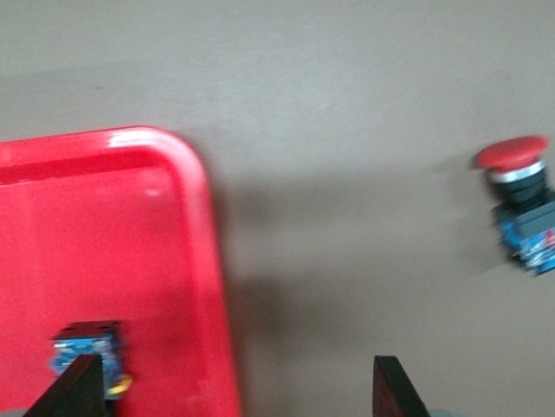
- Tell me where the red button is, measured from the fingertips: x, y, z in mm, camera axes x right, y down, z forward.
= [151, -84, 97]
